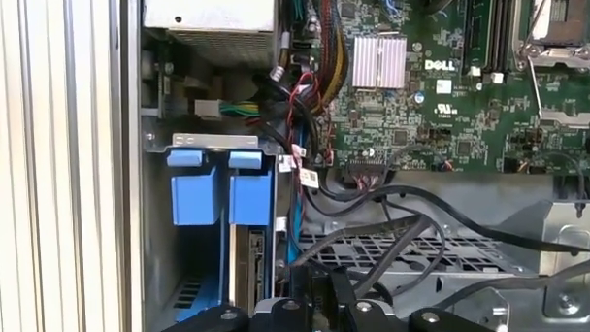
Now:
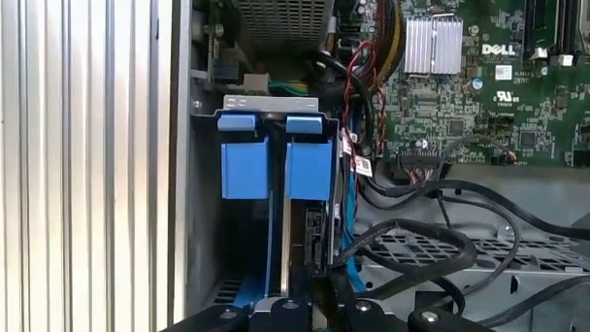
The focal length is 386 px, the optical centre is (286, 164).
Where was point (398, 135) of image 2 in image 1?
[347, 144]
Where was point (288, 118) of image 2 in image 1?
[231, 154]
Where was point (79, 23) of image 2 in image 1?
[37, 33]
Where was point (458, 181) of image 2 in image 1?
[401, 186]
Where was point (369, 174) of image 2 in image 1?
[315, 185]
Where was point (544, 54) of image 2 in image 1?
[478, 73]
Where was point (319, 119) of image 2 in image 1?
[259, 155]
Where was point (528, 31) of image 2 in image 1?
[466, 48]
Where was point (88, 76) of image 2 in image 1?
[49, 85]
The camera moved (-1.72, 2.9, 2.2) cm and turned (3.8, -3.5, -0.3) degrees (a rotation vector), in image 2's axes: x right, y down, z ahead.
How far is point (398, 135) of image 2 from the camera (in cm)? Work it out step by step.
Match in image 1: (347, 144)
Lens distortion: small
With the camera's turn undone = (347, 144) rotated by (-3.8, 3.5, 0.3) degrees = (371, 170)
Shift in y = 170 - 135 = 35 px
Pixels from centre = 170 - 164 = 6 px
Depth = (focal length * move down - pixels from centre * move ahead) / shift = (386 * 2.9 - 6 * 2.2) / 35 = (1119.4 - 13.2) / 35 = 1106.2 / 35 = 31.6 cm
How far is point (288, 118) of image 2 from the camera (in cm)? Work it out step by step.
Match in image 1: (231, 154)
Lens distortion: small
With the camera's turn undone = (231, 154) rotated by (-3.8, 3.5, 0.3) degrees = (255, 179)
Shift in y = 179 - 118 = 61 px
Pixels from centre = 179 - 164 = 15 px
Depth = (focal length * move down - pixels from centre * move ahead) / shift = (386 * 2.9 - 15 * 2.2) / 61 = (1119.4 - 33) / 61 = 1086.4 / 61 = 17.8 cm
